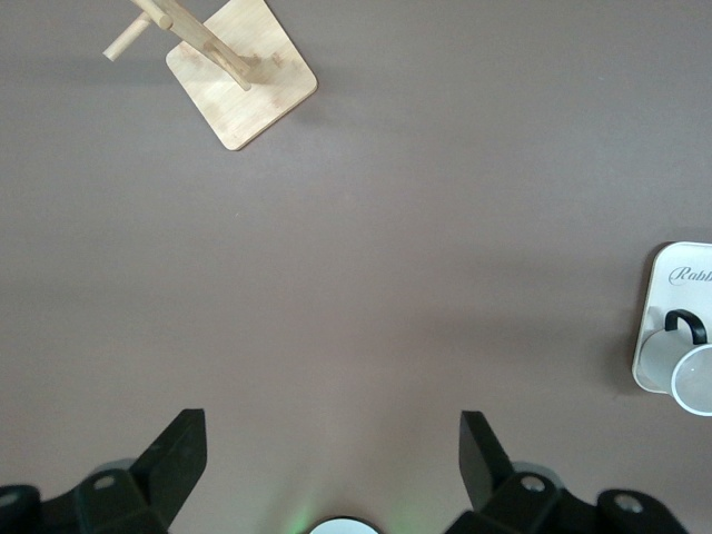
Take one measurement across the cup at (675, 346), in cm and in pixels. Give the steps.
True span ≈ 12.0 cm
Opposite edges: (675, 309), (675, 399)
Span in the image = 399 − 309 = 90 px
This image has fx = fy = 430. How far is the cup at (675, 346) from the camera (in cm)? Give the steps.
Depth = focal length × true span / span in the image = 430 × 12.0 / 90 = 57.3 cm
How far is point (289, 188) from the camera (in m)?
0.630
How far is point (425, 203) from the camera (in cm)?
61.8
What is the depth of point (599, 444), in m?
0.656
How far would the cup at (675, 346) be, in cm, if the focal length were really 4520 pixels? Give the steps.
Depth = focal length × true span / span in the image = 4520 × 12.0 / 90 = 602.7 cm
